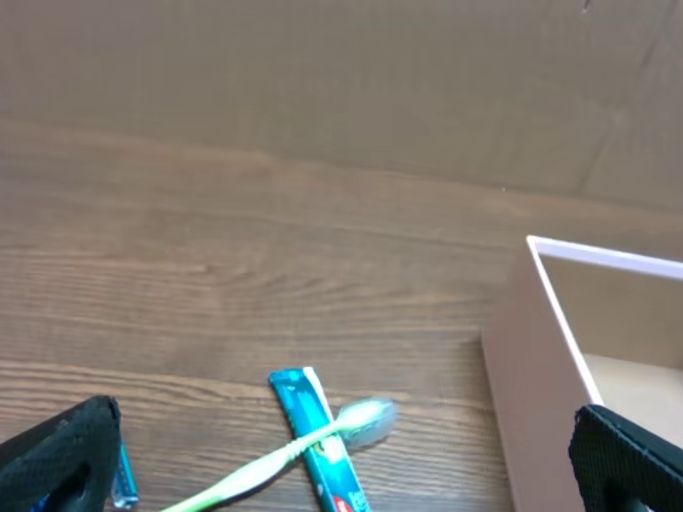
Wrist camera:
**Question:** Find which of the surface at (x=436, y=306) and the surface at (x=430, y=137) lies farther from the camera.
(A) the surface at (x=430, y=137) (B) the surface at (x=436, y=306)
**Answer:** (A) the surface at (x=430, y=137)

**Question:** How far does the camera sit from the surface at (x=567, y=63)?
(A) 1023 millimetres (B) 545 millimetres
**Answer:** (B) 545 millimetres

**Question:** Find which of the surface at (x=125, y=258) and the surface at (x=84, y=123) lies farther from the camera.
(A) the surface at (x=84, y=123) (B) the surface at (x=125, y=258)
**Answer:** (A) the surface at (x=84, y=123)

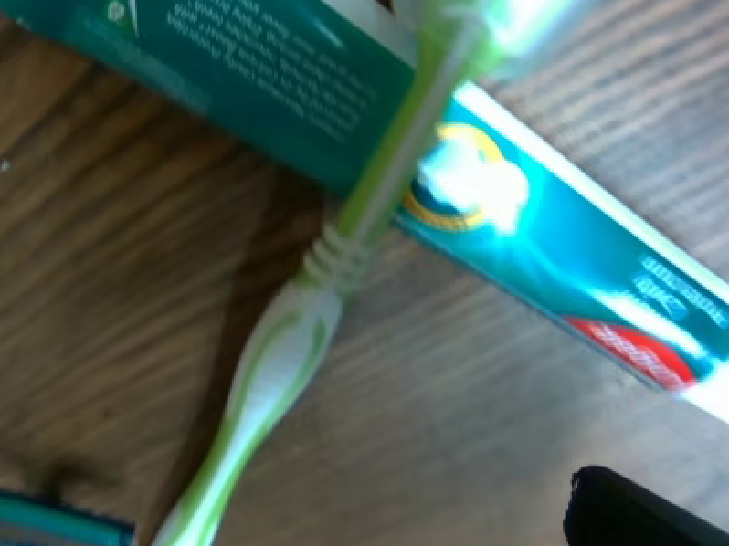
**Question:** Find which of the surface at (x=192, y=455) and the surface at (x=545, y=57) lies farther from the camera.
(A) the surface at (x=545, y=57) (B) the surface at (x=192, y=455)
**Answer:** (B) the surface at (x=192, y=455)

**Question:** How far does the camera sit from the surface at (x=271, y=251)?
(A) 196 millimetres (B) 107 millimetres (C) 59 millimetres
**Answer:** (B) 107 millimetres

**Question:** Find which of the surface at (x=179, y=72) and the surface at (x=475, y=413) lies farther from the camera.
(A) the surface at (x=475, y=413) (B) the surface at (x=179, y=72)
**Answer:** (A) the surface at (x=475, y=413)

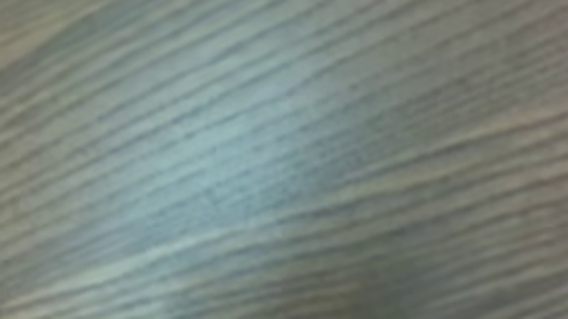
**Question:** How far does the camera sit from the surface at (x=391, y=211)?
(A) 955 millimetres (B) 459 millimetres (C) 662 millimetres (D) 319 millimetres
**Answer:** (D) 319 millimetres

